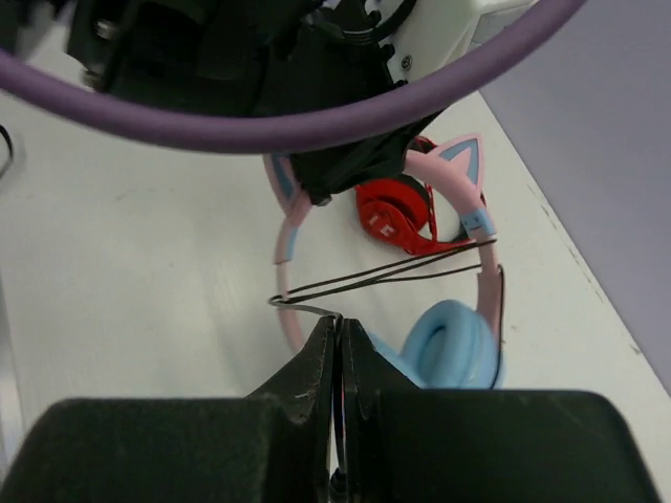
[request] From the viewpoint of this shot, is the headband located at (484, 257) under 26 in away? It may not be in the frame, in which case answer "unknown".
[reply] yes
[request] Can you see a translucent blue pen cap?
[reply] no
